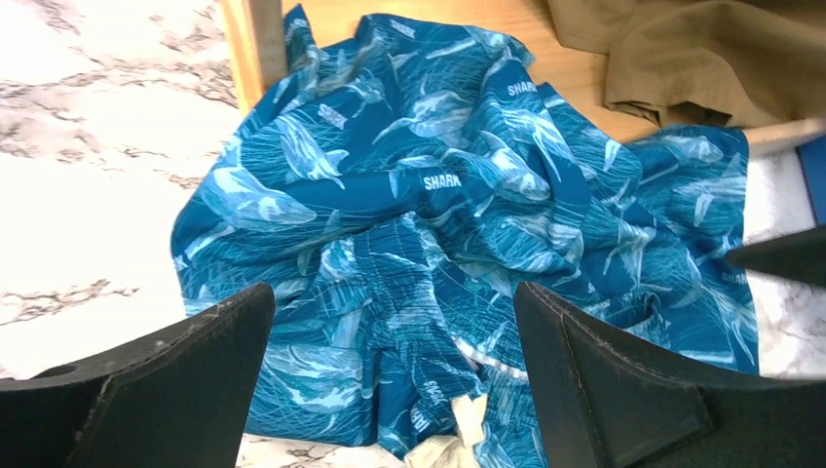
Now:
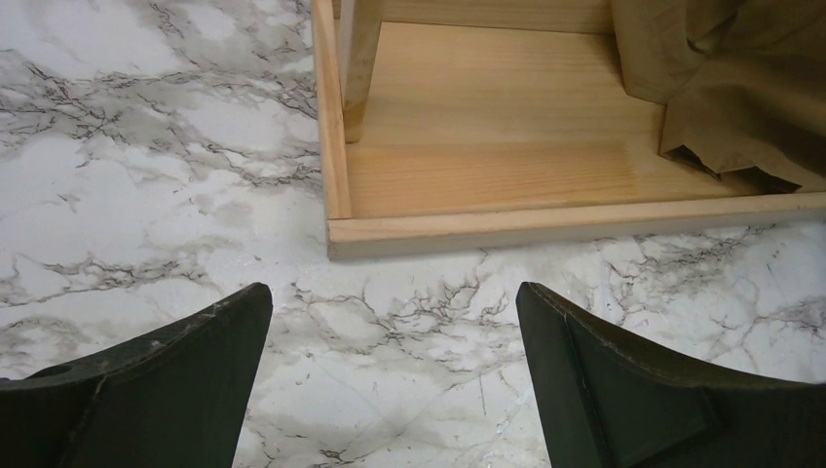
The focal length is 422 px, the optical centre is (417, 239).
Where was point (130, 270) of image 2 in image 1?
[54, 295]
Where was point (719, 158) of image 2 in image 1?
[660, 103]
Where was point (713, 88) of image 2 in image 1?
[647, 32]
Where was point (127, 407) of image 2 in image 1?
on the gripper
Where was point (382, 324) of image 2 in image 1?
hidden
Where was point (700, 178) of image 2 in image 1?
[644, 125]
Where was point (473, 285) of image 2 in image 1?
hidden
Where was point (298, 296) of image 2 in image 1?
hidden
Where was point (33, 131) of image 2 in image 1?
out of view
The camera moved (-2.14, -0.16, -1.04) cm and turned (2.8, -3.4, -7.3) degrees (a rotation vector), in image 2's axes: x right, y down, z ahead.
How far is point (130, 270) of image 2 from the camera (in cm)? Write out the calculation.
Match in image 1: (54, 295)
Lens distortion: small
With the camera's turn undone = (54, 295) rotated by (-2.8, 3.4, 7.3) degrees = (89, 270)
Disparity in x = 89 - 130 = -41 px
Pixels from centre = 89 - 417 = -328 px
Depth = (focal length * move right - pixels from centre * move ahead) / disparity = (422 * (-2.14) - (-328) * (-1.04)) / (-41) = (-903.08 - 341.12) / (-41) = -1244.2 / (-41) = 30.3 cm
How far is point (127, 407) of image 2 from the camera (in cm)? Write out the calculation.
Match in image 1: it moves with the camera, so can't triangulate
Depth ≈ 7.3 cm
